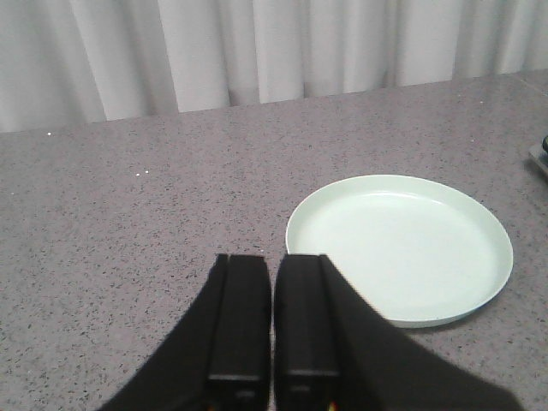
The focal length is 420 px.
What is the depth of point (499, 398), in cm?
6.1
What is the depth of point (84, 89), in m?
0.69
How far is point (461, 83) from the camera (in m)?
0.70
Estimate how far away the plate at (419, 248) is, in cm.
38.2
